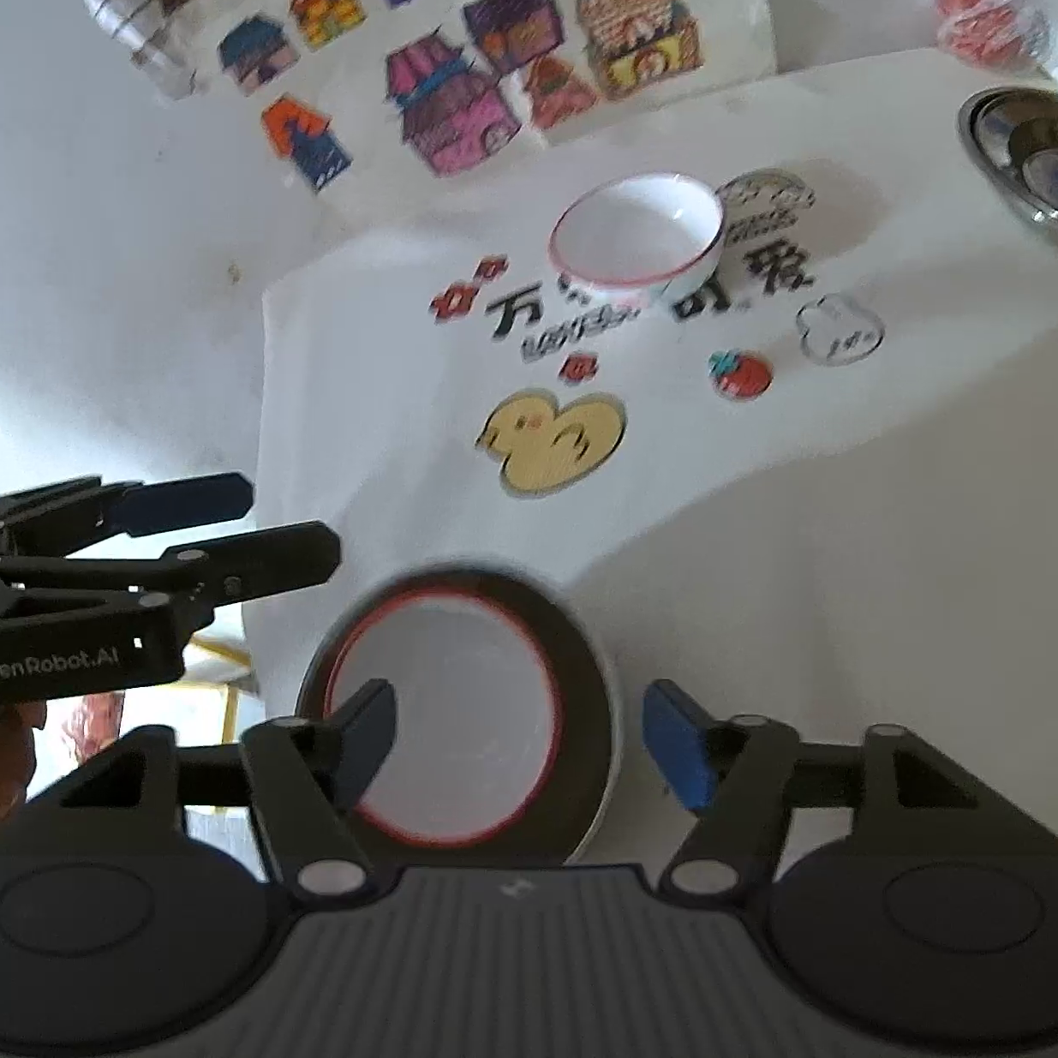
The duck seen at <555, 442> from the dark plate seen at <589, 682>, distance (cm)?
About 14.0 cm.
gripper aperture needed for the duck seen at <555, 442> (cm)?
About 6.3 cm.
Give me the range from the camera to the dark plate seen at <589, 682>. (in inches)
About 7.5 in.
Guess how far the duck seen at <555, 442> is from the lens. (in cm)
About 29.7 cm.
